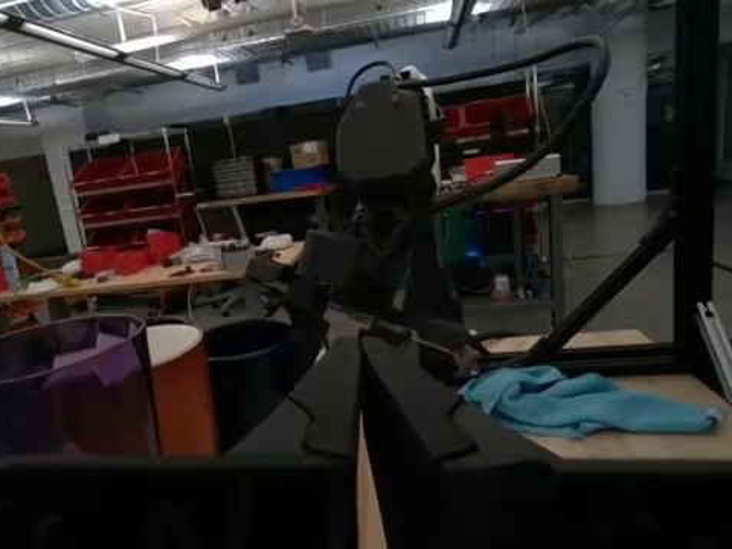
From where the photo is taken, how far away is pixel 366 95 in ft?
1.089

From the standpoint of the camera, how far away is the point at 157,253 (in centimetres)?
273.2

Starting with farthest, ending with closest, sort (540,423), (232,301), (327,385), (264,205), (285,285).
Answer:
1. (264,205)
2. (232,301)
3. (540,423)
4. (285,285)
5. (327,385)

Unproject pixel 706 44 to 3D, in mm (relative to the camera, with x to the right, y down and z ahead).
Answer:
(430, -291, 665)

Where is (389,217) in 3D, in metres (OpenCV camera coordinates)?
(0.016, -0.040, 0.351)

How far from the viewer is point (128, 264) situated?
2.614 metres

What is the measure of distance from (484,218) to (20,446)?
3.299 metres

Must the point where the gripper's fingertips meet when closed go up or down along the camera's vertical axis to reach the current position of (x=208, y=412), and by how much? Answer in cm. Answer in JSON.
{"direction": "down", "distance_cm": 7.1}

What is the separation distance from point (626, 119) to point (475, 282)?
3.163 metres

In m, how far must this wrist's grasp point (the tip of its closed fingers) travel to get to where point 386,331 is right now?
0.262

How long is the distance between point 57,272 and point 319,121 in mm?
3034

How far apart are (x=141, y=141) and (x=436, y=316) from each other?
529.9cm

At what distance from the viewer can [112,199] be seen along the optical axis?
15.241ft

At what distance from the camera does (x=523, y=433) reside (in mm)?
643

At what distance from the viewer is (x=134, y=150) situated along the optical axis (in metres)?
4.901

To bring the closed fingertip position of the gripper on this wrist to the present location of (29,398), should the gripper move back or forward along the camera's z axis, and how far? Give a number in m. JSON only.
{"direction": "forward", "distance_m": 0.067}

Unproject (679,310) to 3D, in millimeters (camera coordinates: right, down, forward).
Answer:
(451, 52, 751)

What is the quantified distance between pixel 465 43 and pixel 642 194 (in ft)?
7.782

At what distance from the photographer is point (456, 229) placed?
324.8cm

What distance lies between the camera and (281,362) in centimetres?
39.3

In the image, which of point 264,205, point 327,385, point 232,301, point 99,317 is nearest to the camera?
point 327,385

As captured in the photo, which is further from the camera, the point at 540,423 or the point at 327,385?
the point at 540,423

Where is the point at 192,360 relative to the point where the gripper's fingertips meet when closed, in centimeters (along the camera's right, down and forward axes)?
(-11.2, 3.5, 19.9)

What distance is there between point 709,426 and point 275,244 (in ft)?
7.561

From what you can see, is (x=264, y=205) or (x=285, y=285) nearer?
(x=285, y=285)

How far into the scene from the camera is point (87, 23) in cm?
410.6
